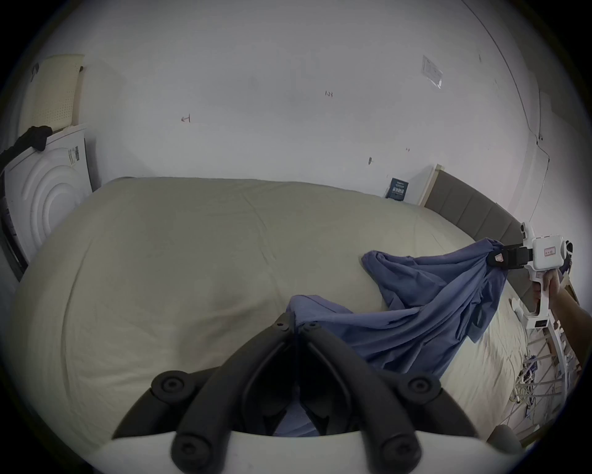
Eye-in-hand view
[request] depth from camera for the spot at pixel 220,290
(in m)
[reply] 0.26 m
[request] What is the distance between the spot at pixel 428,174 and the spot at pixel 405,114, measured point to point? (in m)
[reply] 0.52 m
[request] I need the depth offset of the spot at pixel 428,174 relative to the spot at pixel 405,114, please. (in m)
[reply] 0.28 m
[request] distance camera the spot at pixel 276,239
(in m)
[reply] 0.40 m
[request] What's the distance to the spot at pixel 425,251 from the camera position? (in m)
[reply] 0.51 m
[request] How far do you reckon the spot at pixel 220,290 is from the spot at pixel 332,177? (in m)
[reply] 0.83 m
[request] Can you tell me which is farther away, the spot at pixel 308,270 or the spot at pixel 332,177?
[reply] the spot at pixel 332,177
[request] distance from the spot at pixel 425,251 to the spot at pixel 276,239? (in m)
[reply] 0.51 m
